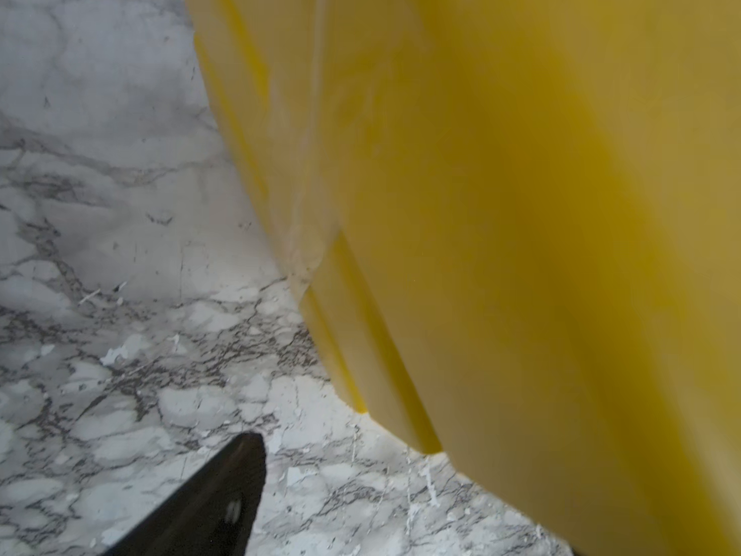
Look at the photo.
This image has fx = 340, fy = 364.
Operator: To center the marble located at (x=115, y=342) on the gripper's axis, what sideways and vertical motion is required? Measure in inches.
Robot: Left 6.6 in, then down 1.6 in
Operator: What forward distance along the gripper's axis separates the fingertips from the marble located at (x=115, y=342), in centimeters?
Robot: 9.2 cm
